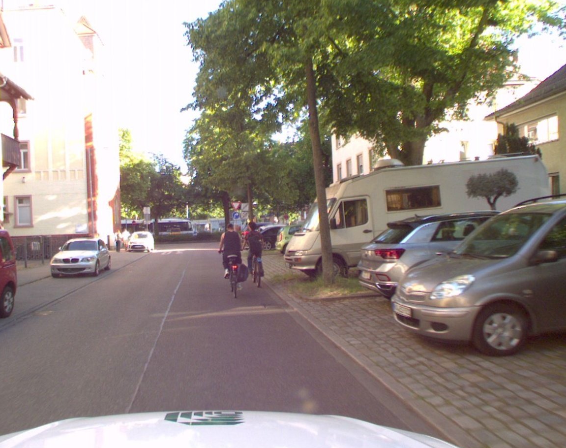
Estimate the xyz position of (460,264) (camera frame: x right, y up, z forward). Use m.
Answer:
(2.00, -0.47, 6.07)

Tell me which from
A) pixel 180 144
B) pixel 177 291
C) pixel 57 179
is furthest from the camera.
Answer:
pixel 180 144

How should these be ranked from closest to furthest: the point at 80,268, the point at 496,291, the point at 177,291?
1. the point at 496,291
2. the point at 177,291
3. the point at 80,268

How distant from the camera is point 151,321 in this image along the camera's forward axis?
314 inches

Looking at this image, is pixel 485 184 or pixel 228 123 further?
pixel 485 184

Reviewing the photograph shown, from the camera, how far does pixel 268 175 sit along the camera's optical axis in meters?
23.3

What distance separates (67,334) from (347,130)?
8.33 metres

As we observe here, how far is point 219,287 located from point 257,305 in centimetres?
302

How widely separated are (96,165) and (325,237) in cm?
2722

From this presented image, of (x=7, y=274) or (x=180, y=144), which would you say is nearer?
(x=7, y=274)

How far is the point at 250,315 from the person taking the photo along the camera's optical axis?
8.73 m

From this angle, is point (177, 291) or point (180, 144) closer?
point (177, 291)

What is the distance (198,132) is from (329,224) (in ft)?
45.7

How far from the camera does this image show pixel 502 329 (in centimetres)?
567

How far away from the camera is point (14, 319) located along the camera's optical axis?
8630 millimetres

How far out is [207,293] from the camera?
11.9 metres

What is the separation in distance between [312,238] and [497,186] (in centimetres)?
493

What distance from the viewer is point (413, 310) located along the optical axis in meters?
6.08

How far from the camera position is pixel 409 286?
637 cm

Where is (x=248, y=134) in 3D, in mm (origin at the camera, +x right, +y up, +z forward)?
(-1923, 4456, 24099)

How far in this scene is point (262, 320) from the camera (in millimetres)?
8247

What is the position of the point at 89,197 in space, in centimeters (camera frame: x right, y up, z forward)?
(-1419, 190, 3280)

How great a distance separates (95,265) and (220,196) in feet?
135
